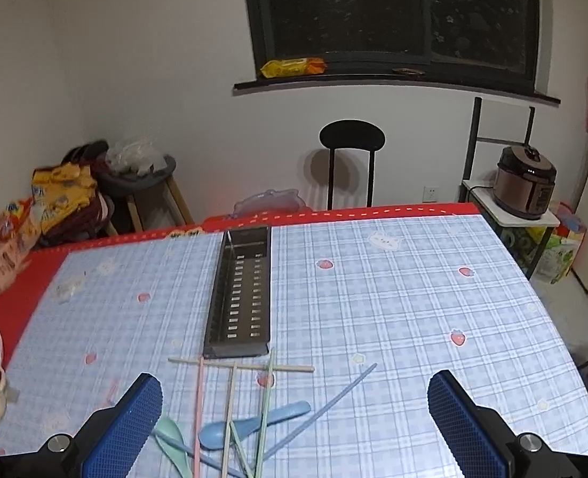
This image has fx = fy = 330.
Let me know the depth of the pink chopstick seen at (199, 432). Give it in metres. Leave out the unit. 0.363
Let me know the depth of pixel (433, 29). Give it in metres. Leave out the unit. 1.191
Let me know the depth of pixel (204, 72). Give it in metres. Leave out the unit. 1.192
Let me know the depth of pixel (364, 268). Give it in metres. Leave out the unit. 0.591
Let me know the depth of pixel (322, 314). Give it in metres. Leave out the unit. 0.515
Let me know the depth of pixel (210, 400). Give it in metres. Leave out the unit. 0.405
